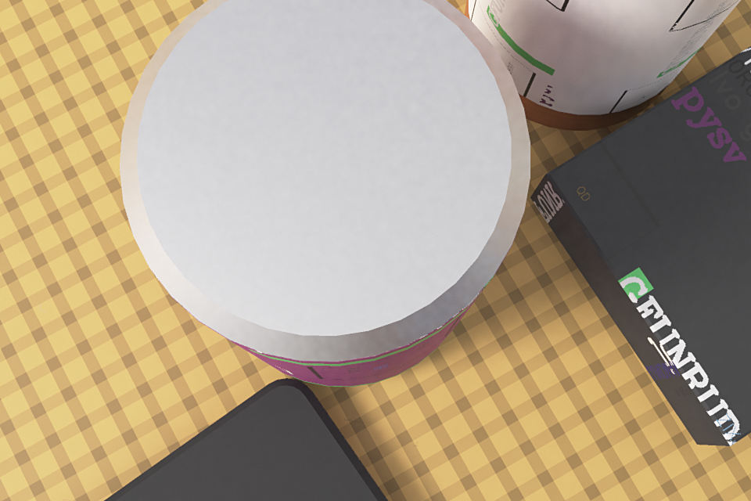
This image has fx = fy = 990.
**Question:** distance from camera to the can at pixel (326, 178)? Report lengths in mm. Number only.
**Answer:** 174

**Question:** what depth is the spot at pixel (623, 99) at
Report lengths in mm. Number only.
**Answer:** 264

**Question:** How much distance separates the camera from the spot at pixel (168, 232)? Report lengths in mm. Number only.
**Answer:** 172

**Question:** Give me the range from the camera to the spot at pixel (582, 427). Report lengths in mm. Number only.
**Answer:** 274

**Question:** Is the spot at pixel (670, 262) set back farther from the camera than the spot at pixel (342, 235)? (yes/no)
**Answer:** yes

**Question:** How far back from the lens is the spot at pixel (255, 406)? Report lengths in mm. Number only.
**Answer:** 263

